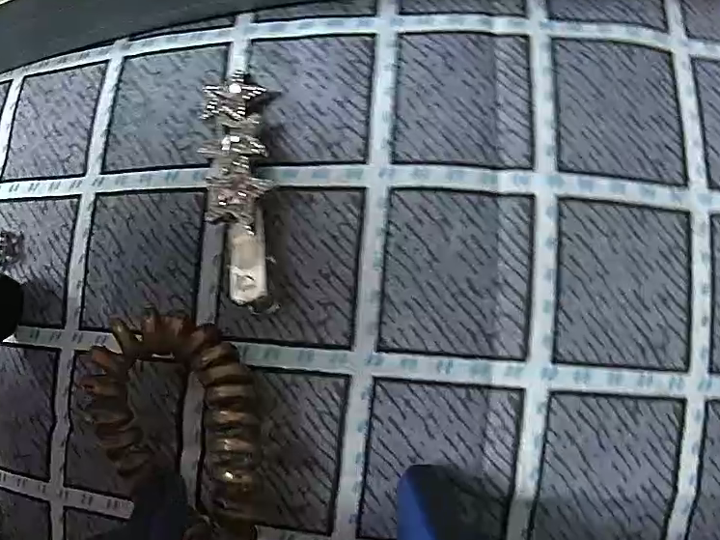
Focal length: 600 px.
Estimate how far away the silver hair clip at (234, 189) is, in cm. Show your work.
True size ≈ 1.5 cm
Endpoints: (207, 189), (270, 189)
Size in the image = 270 - 207 = 63 px
Depth = focal length × true size / size in the image = 600 × 1.5 / 63 = 14.3 cm
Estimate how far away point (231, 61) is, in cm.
14.6
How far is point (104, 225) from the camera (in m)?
0.15
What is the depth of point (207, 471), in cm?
13.8
